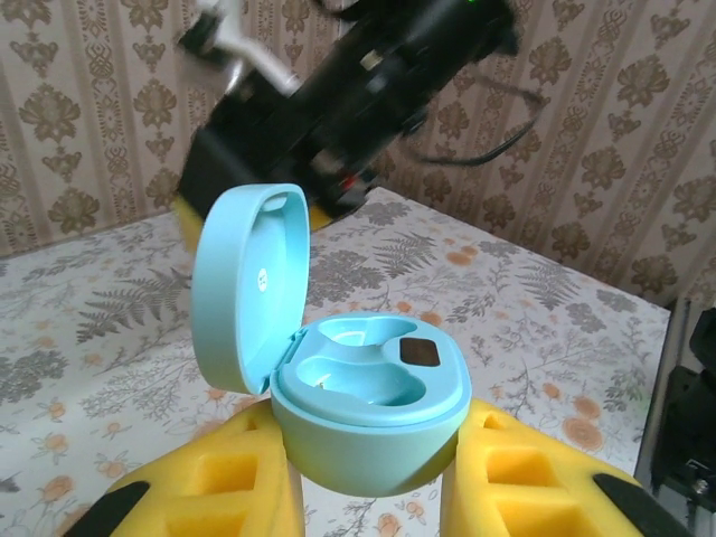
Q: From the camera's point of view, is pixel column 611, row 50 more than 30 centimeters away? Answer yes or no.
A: yes
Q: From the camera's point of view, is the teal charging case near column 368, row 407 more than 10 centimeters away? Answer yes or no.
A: no
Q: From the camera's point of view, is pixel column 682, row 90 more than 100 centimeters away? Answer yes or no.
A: no
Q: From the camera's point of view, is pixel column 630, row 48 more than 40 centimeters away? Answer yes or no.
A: yes
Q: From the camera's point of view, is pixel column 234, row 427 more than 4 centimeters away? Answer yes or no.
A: yes
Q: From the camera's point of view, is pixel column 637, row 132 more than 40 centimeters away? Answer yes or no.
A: yes
